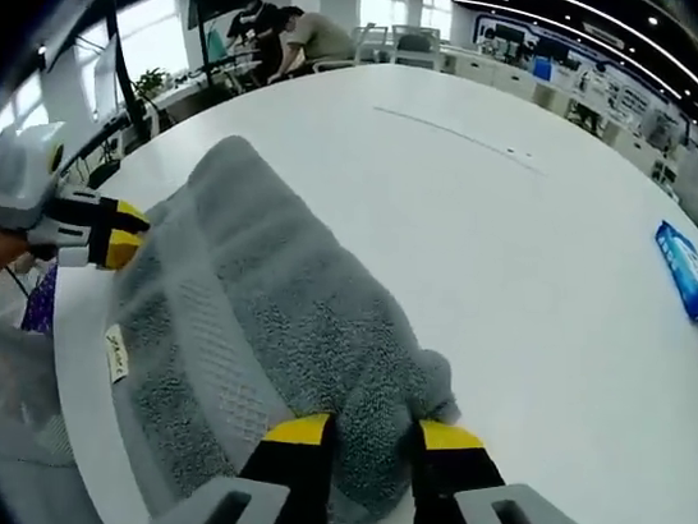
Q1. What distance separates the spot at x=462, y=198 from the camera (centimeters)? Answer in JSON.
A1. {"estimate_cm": 22.8}

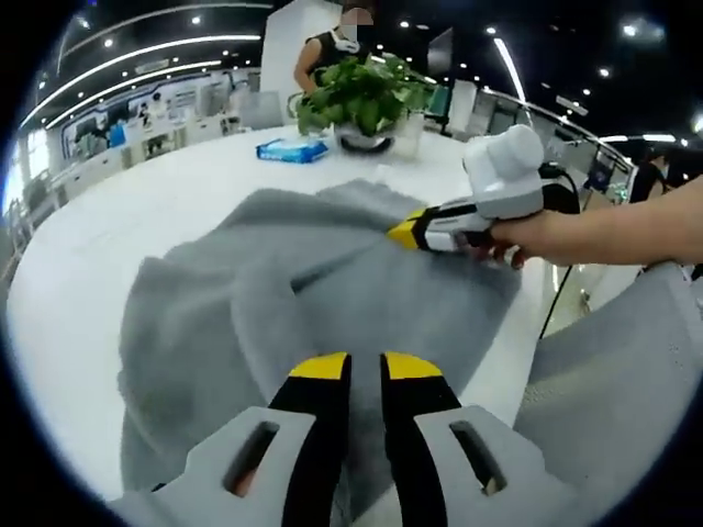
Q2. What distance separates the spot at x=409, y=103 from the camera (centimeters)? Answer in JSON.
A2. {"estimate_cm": 50.8}

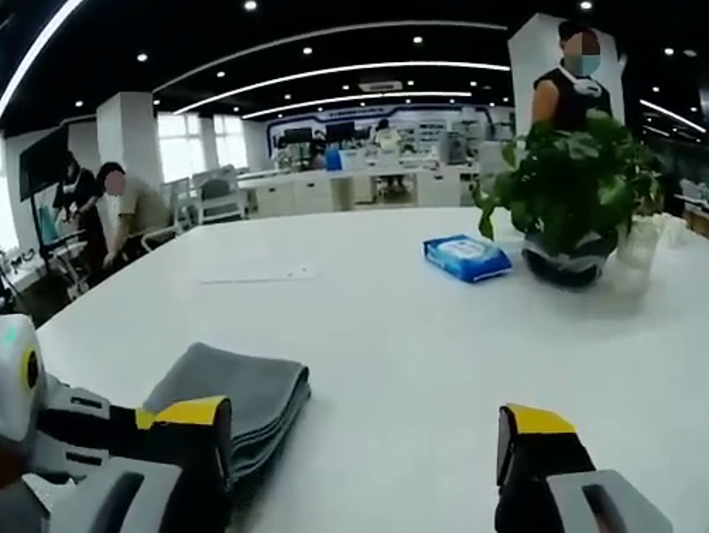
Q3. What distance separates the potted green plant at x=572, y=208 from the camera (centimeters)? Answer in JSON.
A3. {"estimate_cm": 36.1}

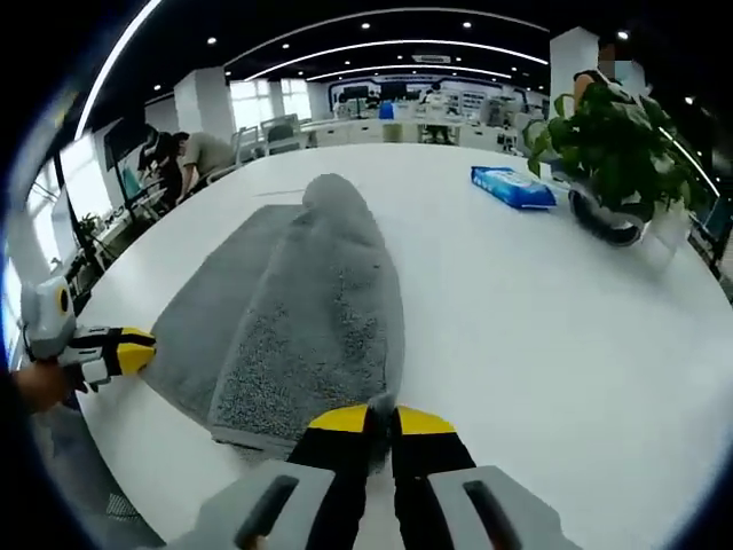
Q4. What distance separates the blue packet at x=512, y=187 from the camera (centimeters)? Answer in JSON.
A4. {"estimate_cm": 34.4}

